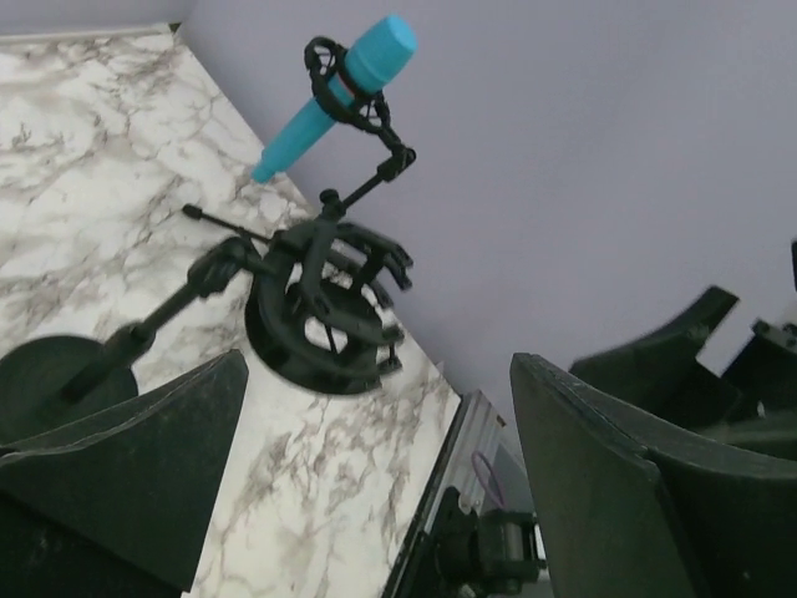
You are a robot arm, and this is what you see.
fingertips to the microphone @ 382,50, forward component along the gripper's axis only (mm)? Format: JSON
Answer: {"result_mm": 347}
